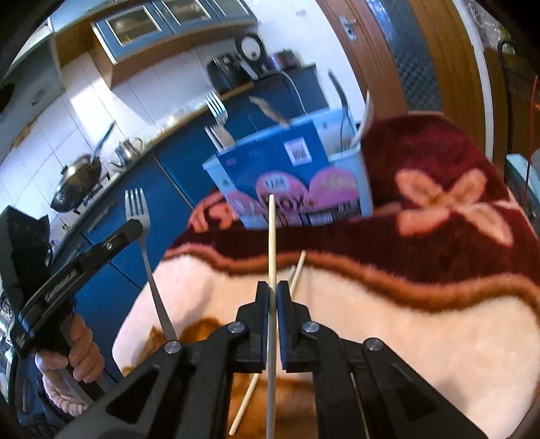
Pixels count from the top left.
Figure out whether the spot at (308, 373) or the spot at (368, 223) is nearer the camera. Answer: the spot at (308, 373)
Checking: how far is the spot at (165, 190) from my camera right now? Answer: about 26.5 in
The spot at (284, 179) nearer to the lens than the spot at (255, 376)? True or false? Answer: false
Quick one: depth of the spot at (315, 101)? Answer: about 45.7 in
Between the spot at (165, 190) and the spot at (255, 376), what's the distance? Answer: about 27.8 in
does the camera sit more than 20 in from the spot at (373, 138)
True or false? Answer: false
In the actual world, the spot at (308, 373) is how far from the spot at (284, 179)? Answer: about 7.0 in
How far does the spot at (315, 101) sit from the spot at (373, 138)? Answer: about 43.5 in
